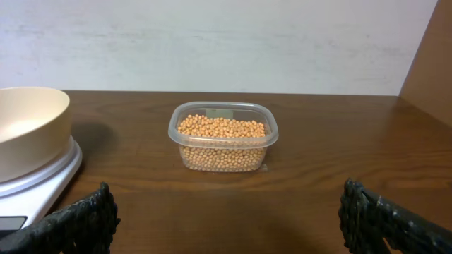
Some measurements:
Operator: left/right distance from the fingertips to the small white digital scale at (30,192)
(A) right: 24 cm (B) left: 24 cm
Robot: (B)
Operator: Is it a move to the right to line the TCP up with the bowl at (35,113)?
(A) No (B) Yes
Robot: (A)
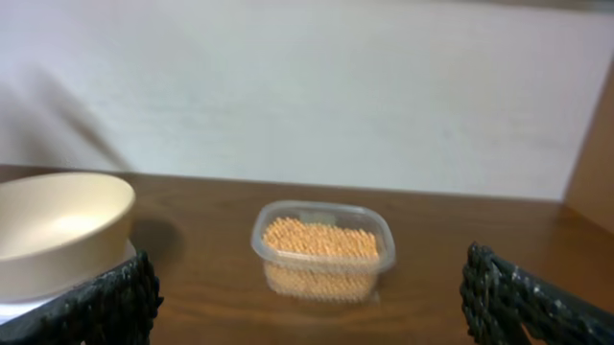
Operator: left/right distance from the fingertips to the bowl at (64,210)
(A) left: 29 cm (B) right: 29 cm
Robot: (A)
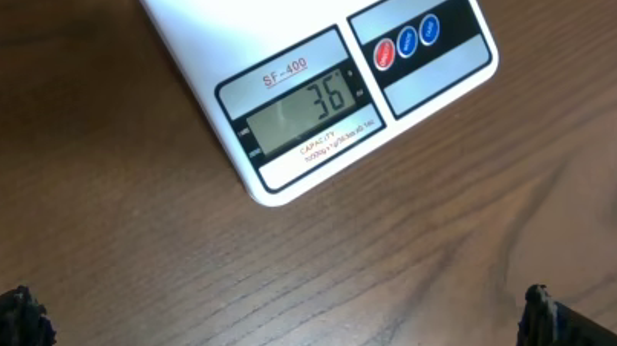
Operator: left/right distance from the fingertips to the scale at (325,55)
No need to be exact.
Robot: Right: 2 cm.
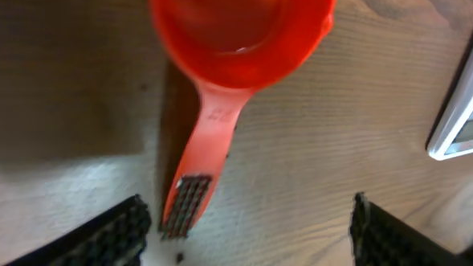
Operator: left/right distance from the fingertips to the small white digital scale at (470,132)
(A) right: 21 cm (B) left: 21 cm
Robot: (A)
